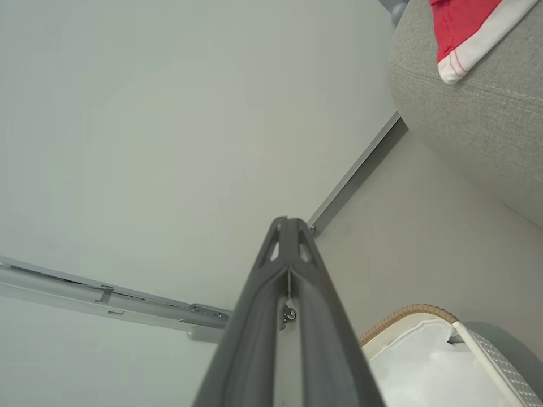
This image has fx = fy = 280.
> Camera-to-spot at pixel (502, 301) range, in cm? Format: JSON
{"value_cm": 39.6}
> Estimate the camera's range to the spot at pixel (159, 53). In cm, please. Format: JSON
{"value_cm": 52.4}
> What's the 3D distance the spot at pixel (91, 174) to the spot at pixel (401, 44), in cm? Format: JSON
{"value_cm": 65.0}
> Estimate the true distance between the spot at pixel (442, 245) and the spot at pixel (502, 301). In cm, please. Format: JSON
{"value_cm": 13.5}
> how far apart the spot at pixel (307, 204) and the spot at pixel (51, 250)
In cm, please. Format: JSON
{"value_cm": 68.0}
> Compute the depth of the spot at pixel (401, 44) in camera coordinates. In cm, please. Format: JSON
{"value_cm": 30.2}
